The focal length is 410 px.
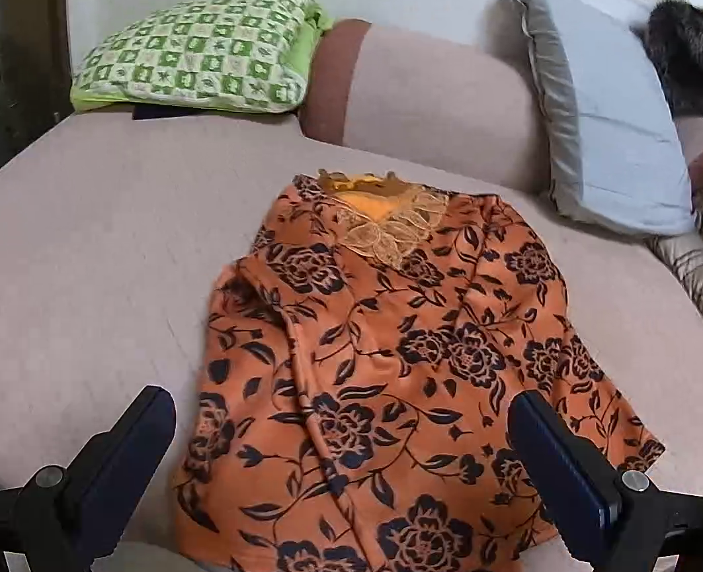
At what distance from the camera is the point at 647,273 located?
24.27 inches

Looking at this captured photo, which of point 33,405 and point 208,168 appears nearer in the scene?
point 33,405

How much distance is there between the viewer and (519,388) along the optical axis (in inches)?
14.89

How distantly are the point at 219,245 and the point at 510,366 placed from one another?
0.36 m

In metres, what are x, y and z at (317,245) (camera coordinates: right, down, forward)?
(-0.035, -0.043, 0.424)

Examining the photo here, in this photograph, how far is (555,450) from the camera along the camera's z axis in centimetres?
8.5

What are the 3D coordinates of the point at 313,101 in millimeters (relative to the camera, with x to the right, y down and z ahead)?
(-73, -364, 744)

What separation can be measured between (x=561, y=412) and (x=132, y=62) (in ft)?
2.94

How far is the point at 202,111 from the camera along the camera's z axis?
728mm

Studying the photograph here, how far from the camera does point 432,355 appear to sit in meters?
0.41

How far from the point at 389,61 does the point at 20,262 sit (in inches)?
28.41

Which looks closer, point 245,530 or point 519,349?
point 245,530

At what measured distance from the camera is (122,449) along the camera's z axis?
7.8 centimetres

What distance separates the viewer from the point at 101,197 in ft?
1.67

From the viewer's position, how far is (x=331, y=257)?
0.42 m

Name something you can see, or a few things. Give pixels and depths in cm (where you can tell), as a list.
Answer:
- lace-trimmed neckline [392,238]
- green-and-white checked cushion [200,50]: 63.9 cm
- pale grey-blue pillow [604,115]: 60.2 cm
- corner sofa [36,275]: 38.6 cm

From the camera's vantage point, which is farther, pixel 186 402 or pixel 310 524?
pixel 186 402

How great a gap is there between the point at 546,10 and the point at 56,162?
1007 millimetres
